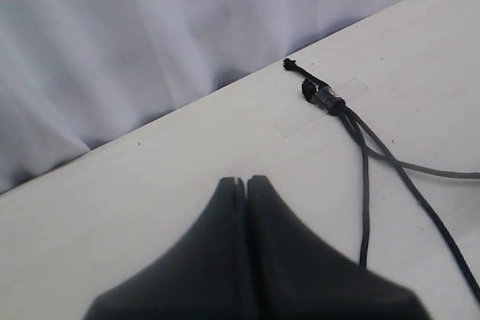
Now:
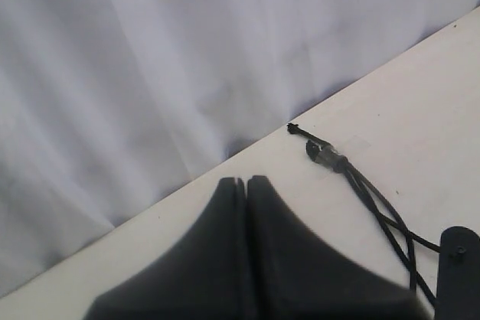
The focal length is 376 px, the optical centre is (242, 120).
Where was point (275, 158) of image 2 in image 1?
[268, 94]
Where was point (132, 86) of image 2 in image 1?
out of view
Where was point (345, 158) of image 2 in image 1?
[343, 100]
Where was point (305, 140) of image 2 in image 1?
[302, 78]
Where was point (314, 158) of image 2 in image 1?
[309, 99]
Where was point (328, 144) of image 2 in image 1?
[326, 85]
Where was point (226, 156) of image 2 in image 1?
[215, 86]
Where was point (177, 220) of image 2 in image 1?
[158, 148]
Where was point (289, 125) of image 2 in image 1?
[286, 60]
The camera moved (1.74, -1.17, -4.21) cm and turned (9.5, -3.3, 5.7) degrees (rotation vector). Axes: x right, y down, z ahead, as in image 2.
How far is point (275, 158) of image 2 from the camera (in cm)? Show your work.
Match in image 1: (268, 94)
Lens distortion: small
With the camera's turn undone = (268, 94) rotated by (-9.5, 3.3, -5.7) degrees = (290, 153)
Shift in x = 290 - 275 = 15 px
Pixels from centre = 290 - 242 = 48 px
Depth = (focal length * move right - pixels from centre * move ahead) / shift = (376 * 1.74 - 48 * (-4.21)) / 15 = (654.24 - (-202.08)) / 15 = 856.32 / 15 = 57.1 cm
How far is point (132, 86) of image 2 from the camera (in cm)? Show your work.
Match in image 1: out of view, so can't triangulate
Estimated depth ≈ 47.0 cm
